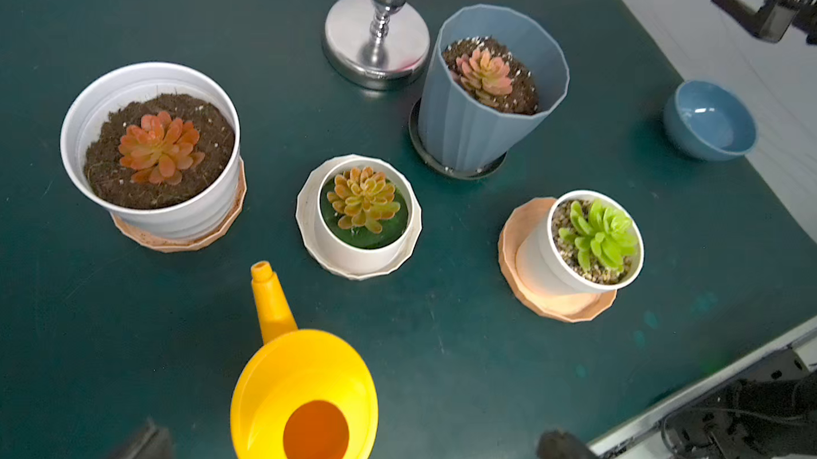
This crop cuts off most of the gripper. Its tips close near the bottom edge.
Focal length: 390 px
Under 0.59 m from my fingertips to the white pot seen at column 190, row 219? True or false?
true
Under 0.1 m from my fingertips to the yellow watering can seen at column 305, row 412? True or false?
false
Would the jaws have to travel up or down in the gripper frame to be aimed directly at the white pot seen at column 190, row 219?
down
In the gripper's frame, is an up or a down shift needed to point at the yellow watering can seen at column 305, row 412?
down
